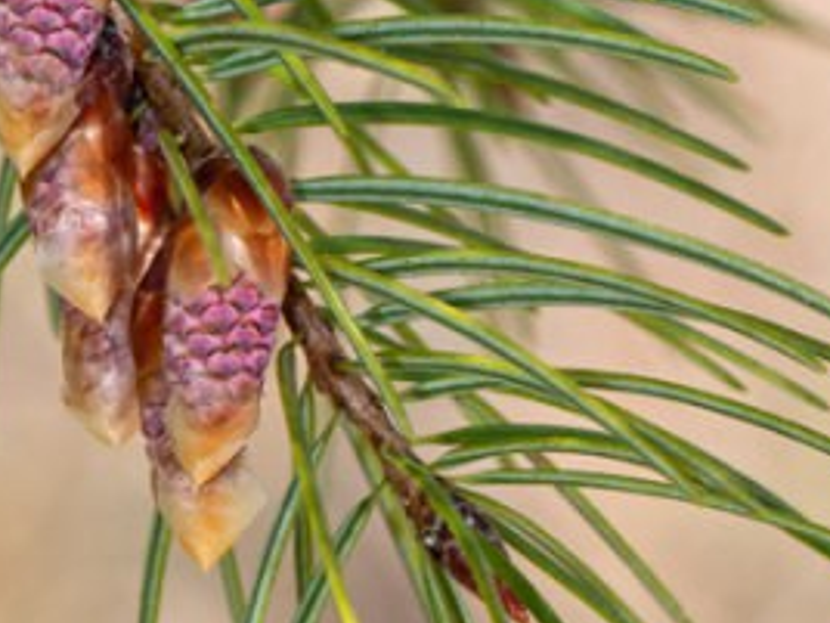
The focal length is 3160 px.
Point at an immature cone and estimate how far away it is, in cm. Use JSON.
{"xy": [221, 320], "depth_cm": 11.9}
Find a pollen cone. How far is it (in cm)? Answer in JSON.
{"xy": [51, 17], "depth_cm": 12.1}
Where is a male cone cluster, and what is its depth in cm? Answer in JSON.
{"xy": [94, 125], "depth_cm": 12.2}
